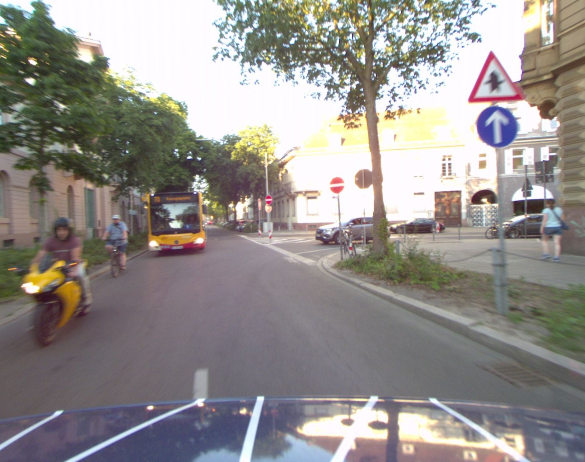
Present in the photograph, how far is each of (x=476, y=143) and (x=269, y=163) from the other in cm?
3292

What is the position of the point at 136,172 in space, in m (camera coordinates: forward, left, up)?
(19.79, 9.66, 3.60)

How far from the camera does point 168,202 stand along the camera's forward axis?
14793 mm

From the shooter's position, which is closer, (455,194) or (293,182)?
(455,194)

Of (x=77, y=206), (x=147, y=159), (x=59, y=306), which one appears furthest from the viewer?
(x=77, y=206)

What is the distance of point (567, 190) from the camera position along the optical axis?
31.6 feet

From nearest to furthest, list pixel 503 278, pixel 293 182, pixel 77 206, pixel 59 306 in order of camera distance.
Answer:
pixel 59 306
pixel 503 278
pixel 77 206
pixel 293 182

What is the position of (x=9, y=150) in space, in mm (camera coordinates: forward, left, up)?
(8250, 7568, 2134)

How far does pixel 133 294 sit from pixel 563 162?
1162 centimetres

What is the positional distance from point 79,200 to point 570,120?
2792cm

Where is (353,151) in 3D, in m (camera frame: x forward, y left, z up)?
(35.91, -6.11, 8.30)

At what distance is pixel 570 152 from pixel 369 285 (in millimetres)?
6629

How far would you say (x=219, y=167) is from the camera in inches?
1474

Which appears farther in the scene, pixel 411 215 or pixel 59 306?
pixel 411 215

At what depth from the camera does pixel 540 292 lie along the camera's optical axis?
6308mm

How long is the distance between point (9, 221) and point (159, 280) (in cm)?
1356

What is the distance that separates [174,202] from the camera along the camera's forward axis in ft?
48.7

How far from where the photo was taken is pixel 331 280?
9053 mm

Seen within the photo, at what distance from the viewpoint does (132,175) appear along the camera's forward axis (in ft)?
64.2

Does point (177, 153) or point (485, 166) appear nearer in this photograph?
point (177, 153)

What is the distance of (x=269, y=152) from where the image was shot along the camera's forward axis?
36089mm

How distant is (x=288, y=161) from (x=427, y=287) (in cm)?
3499

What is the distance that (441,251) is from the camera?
13.1m
